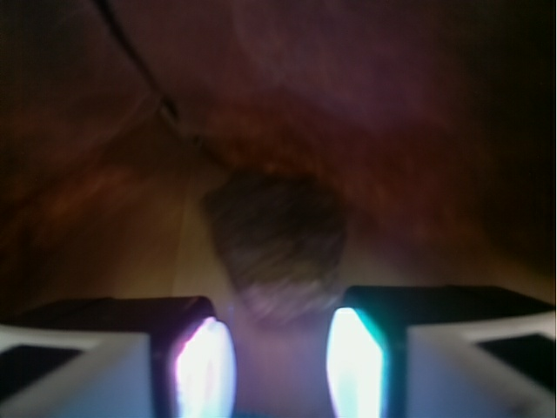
The spot at x=203, y=225 appears at a camera distance of 0.086 metres.
The spot at x=444, y=217 appears at a camera distance of 0.069 metres.
The spot at x=469, y=219 appears at a camera distance of 0.066 metres.
The spot at x=139, y=150 appears at a camera distance of 0.090 metres.
